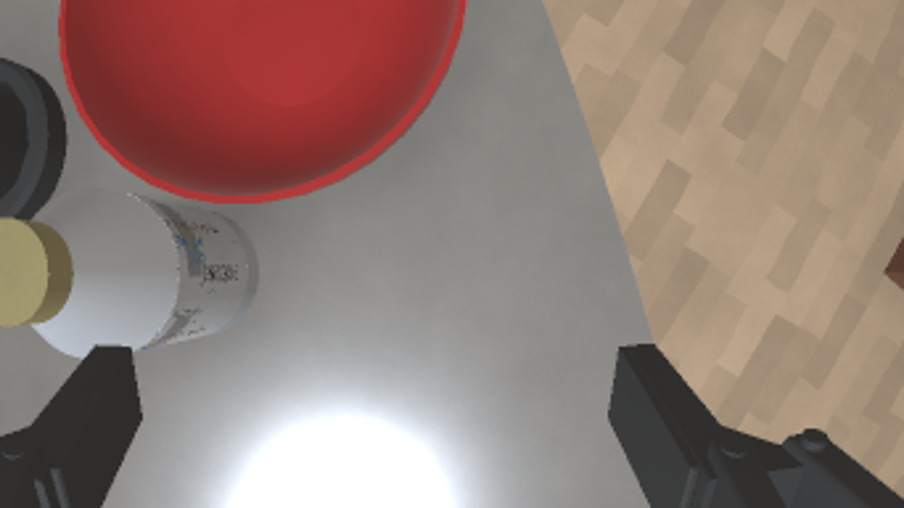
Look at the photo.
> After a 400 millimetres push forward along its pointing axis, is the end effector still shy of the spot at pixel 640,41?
nope
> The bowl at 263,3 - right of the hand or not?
nope
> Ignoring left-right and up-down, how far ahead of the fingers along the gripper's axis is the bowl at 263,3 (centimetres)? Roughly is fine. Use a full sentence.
Along the gripper's pointing direction, the bowl at 263,3 lies ahead of the fingertips by 22 centimetres.
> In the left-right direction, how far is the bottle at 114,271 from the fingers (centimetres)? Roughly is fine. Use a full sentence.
To be in line with the bottle at 114,271, the fingertips should slide 8 centimetres to the left.
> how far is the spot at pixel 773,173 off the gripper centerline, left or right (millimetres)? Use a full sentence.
The lateral move that lines the hand up with the spot at pixel 773,173 is 173 millimetres to the right.
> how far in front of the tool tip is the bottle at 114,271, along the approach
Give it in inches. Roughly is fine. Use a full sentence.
Along where the gripper points, the separation between its tips and the bottle at 114,271 is 3 inches.
